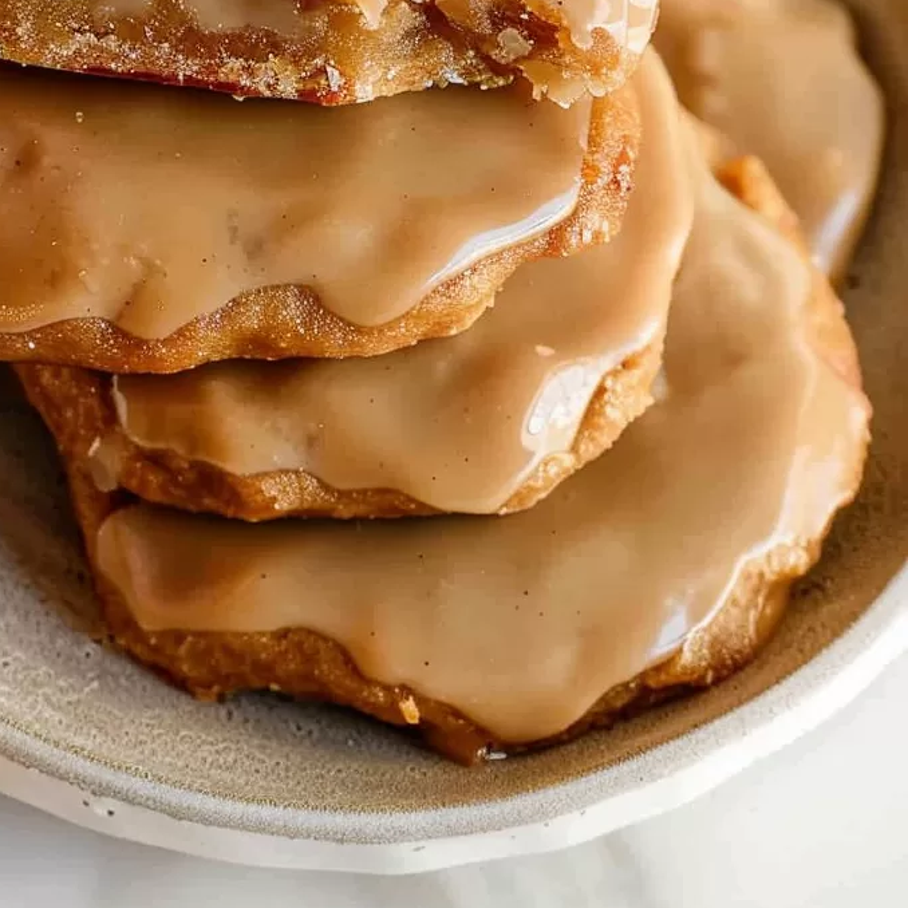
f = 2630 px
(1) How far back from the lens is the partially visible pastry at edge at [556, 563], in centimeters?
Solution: 22.1 cm.
